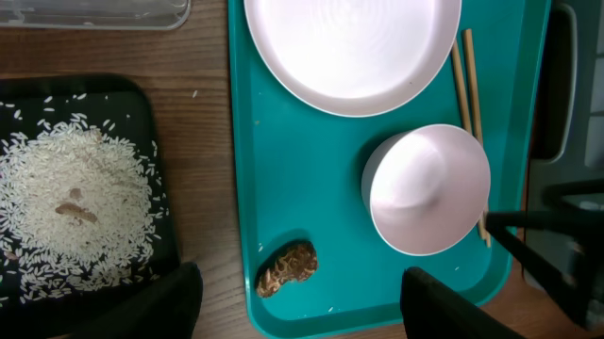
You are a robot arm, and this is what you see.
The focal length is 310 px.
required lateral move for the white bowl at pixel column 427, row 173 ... right
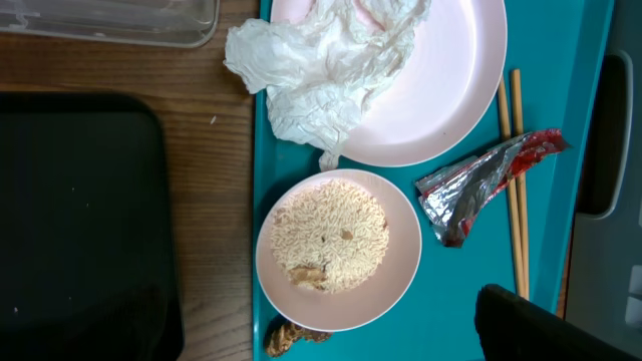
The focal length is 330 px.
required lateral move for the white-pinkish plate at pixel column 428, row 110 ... right
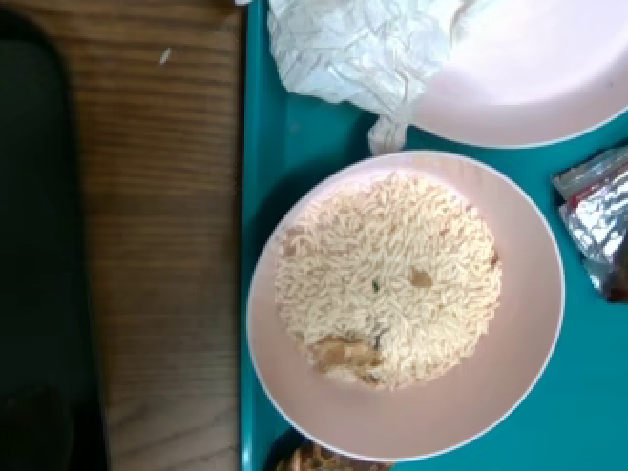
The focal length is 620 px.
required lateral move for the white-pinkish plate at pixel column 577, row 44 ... right
